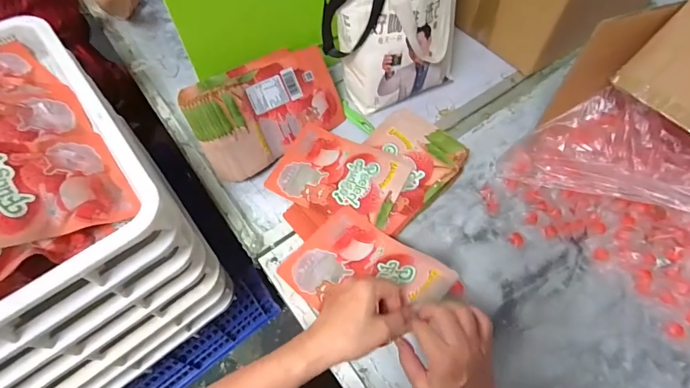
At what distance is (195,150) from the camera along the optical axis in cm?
73.5

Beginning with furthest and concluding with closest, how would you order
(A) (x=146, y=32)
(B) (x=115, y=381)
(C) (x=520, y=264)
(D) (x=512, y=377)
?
(A) (x=146, y=32) > (B) (x=115, y=381) > (C) (x=520, y=264) > (D) (x=512, y=377)

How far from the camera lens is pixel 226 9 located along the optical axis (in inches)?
23.34

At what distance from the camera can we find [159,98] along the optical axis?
803 mm

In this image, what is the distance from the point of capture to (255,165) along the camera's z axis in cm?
68.0

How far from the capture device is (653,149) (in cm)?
60.5

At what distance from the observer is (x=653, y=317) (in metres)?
0.572

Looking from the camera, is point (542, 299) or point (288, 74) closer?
point (542, 299)

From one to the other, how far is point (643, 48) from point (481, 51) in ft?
1.248

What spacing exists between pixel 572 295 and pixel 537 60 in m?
0.491

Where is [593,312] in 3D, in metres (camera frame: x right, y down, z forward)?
(0.373, 0.177, 0.587)

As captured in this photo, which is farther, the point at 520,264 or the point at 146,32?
the point at 146,32

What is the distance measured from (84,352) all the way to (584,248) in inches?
30.77

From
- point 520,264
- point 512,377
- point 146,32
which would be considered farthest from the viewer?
point 146,32

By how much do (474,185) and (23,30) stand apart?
804 mm

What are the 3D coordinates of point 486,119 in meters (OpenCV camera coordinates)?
(0.290, -0.155, 0.785)

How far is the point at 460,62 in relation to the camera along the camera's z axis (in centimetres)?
86.7

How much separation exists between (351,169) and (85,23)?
2.495 feet

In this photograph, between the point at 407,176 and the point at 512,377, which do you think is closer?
the point at 512,377

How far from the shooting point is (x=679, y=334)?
22.21 inches

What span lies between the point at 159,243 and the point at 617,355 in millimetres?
655

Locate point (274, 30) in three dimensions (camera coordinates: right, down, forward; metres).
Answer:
(-0.122, -0.286, 0.657)

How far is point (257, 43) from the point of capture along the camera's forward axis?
65.8 centimetres
